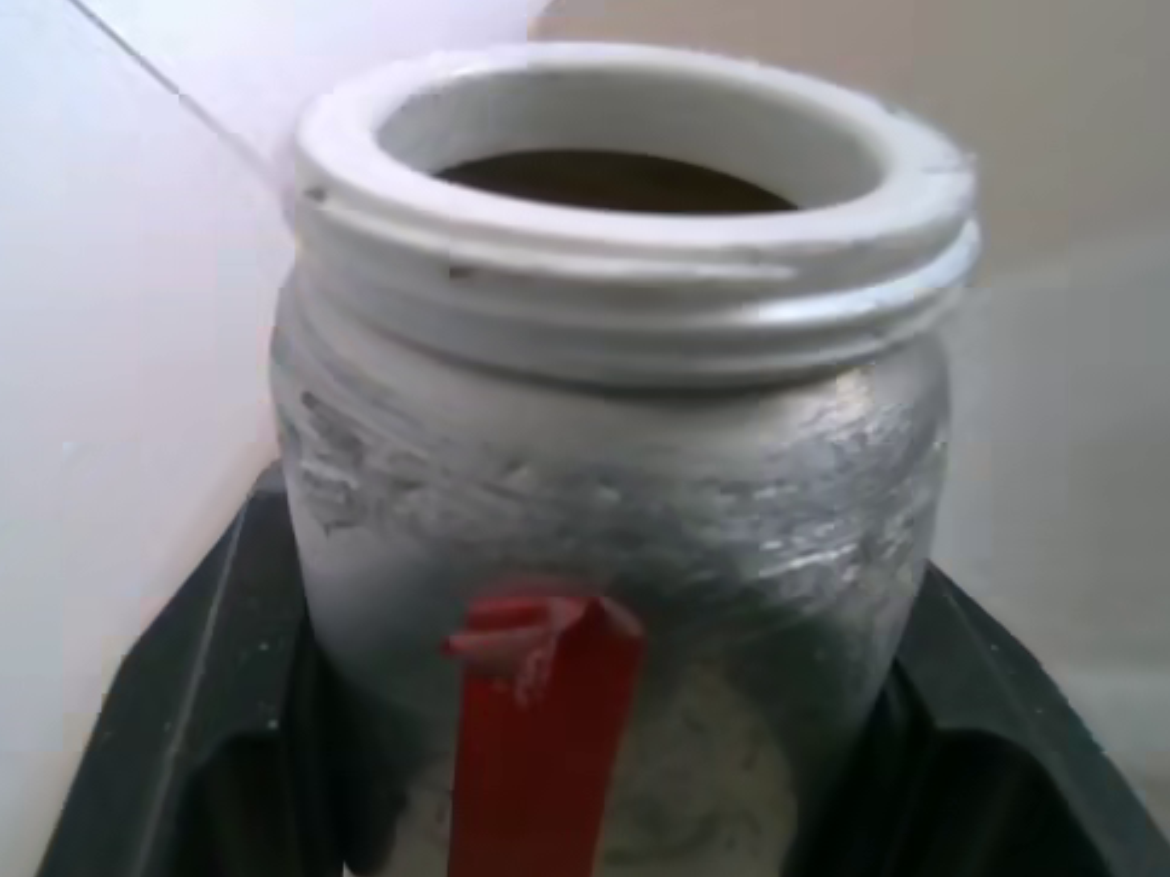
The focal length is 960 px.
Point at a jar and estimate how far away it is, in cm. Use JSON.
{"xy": [612, 392], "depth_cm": 5.2}
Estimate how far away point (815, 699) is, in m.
0.059
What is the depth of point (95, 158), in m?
0.602
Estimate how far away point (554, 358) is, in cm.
5.2
